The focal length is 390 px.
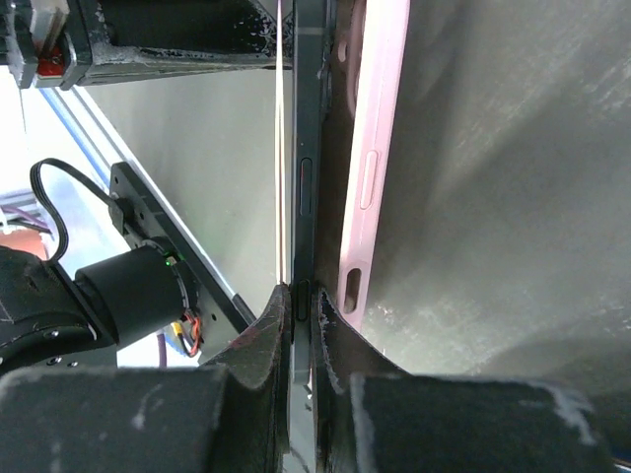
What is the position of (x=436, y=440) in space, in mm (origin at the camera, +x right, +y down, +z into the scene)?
(10, 16, 31)

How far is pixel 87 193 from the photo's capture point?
39.7cm

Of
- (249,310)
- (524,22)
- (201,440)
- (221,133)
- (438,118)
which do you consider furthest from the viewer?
(249,310)

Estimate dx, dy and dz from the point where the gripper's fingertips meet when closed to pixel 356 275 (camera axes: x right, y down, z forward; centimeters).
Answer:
(1.9, -0.7, -0.6)

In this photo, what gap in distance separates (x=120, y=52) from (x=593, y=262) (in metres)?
0.151

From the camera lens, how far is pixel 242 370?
0.237 ft

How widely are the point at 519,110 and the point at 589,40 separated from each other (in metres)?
0.022

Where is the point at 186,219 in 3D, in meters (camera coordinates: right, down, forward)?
(-0.092, -0.015, 0.276)

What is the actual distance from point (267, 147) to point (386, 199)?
0.233ft

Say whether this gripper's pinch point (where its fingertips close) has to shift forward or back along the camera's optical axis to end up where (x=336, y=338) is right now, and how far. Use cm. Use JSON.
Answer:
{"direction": "back", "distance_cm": 5.7}

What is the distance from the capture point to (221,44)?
5.47 inches

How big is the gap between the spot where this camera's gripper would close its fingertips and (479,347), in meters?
0.072

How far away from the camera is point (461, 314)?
0.496ft

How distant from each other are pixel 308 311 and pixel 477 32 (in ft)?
0.319

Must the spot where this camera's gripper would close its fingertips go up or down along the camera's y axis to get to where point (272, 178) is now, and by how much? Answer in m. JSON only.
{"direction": "up", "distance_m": 0.051}

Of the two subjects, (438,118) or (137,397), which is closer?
(137,397)

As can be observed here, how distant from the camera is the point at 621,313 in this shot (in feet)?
0.374

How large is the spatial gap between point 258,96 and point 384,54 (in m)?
0.088

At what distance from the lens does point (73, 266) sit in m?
0.538

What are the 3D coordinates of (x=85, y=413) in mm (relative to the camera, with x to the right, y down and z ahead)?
(-19, 14, 32)

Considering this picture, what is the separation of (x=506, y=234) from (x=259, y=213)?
0.130m

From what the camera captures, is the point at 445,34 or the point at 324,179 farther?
the point at 324,179

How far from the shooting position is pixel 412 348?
0.174 metres

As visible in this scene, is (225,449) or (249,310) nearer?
(225,449)

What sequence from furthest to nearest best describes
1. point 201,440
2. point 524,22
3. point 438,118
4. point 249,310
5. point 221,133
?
1. point 249,310
2. point 221,133
3. point 438,118
4. point 524,22
5. point 201,440

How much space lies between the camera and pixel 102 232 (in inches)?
16.10

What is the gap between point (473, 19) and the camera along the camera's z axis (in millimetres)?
114
